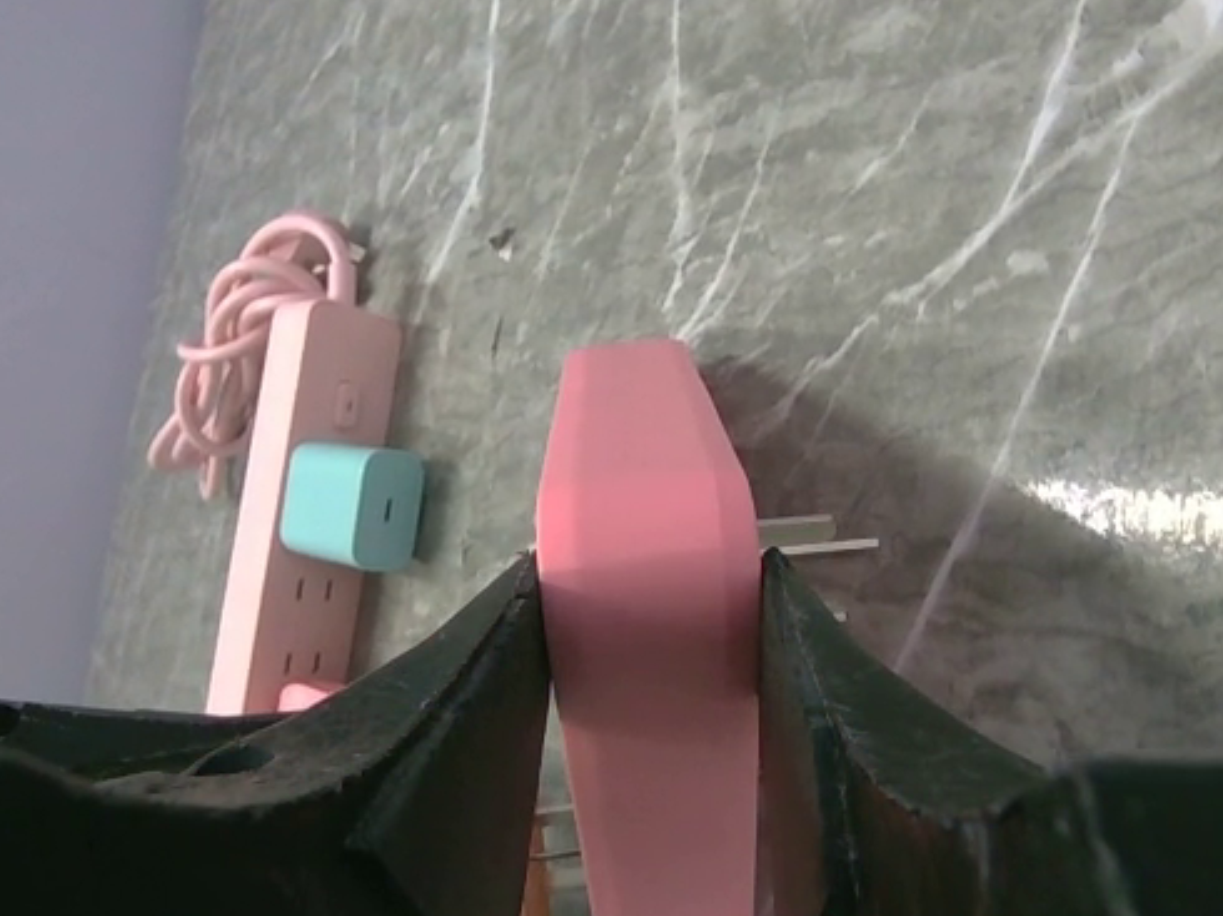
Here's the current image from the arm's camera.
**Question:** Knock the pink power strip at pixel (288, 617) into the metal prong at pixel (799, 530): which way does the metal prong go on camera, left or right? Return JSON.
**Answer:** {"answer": "right"}

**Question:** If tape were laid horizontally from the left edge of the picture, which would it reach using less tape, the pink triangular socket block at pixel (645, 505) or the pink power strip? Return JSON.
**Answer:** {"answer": "the pink power strip"}

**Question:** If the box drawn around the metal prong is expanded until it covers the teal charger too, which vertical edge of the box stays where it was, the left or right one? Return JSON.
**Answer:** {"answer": "right"}

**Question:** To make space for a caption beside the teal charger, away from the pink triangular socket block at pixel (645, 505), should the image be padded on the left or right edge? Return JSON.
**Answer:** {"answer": "left"}

